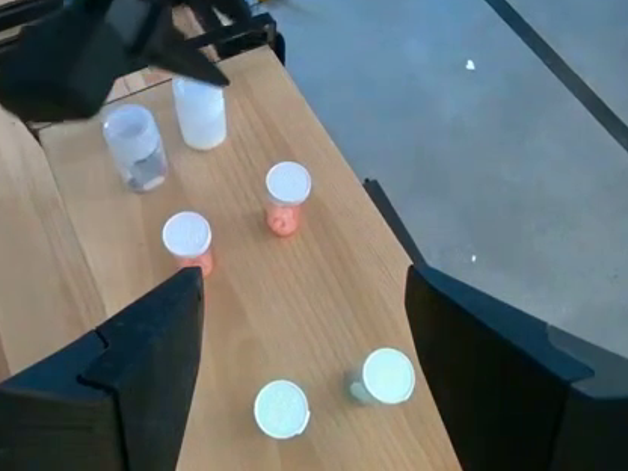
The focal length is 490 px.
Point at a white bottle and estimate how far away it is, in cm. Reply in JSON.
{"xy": [201, 109], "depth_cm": 32.0}
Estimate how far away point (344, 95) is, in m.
1.61
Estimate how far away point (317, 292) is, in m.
0.32
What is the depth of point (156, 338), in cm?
7.1
